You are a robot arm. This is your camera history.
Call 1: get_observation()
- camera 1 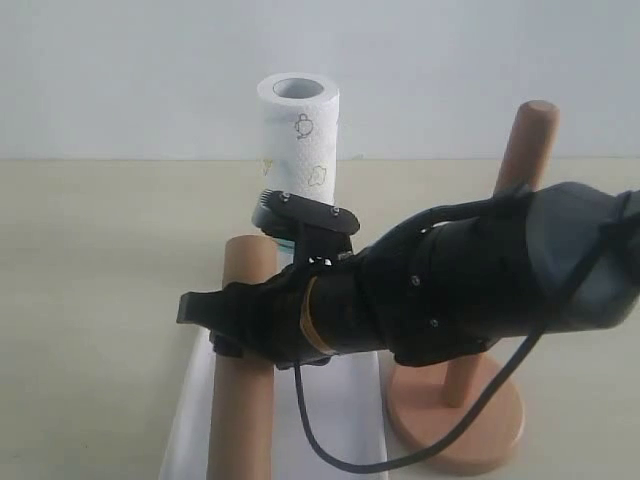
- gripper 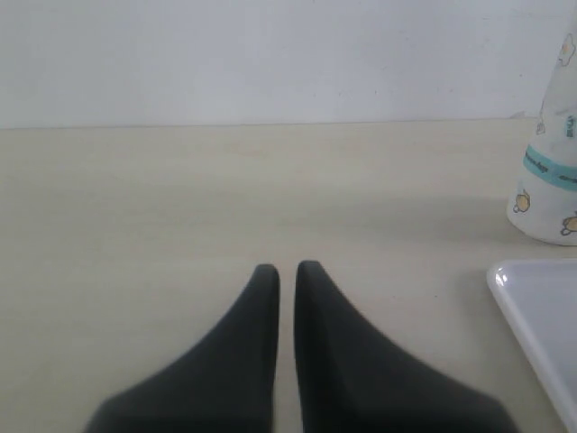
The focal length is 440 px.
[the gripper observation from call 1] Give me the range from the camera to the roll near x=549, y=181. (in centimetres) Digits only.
40.2

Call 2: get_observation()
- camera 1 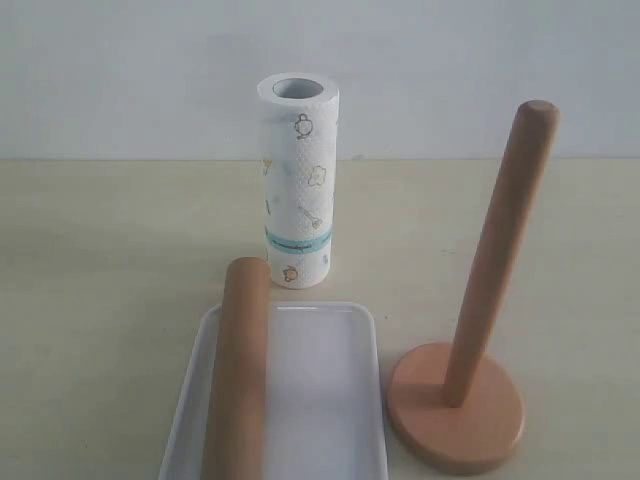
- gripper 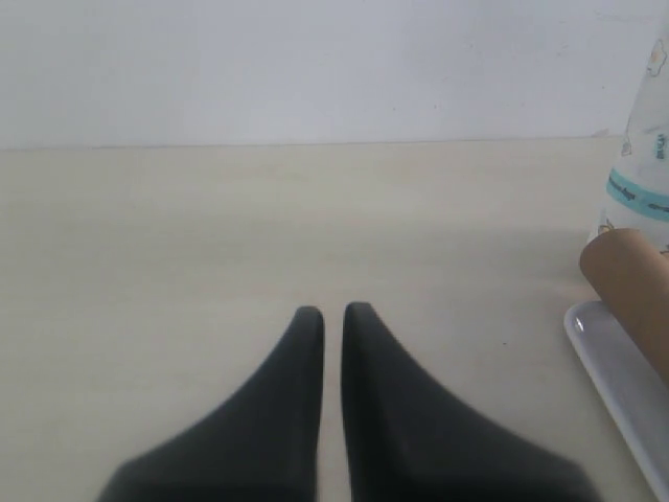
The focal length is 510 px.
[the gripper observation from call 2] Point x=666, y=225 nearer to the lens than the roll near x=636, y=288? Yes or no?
No.

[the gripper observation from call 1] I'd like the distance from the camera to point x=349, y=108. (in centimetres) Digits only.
66.7

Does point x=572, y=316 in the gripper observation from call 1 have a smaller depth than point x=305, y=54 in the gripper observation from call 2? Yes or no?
Yes.

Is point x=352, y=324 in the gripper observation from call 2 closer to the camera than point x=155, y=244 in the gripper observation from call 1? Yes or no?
Yes.

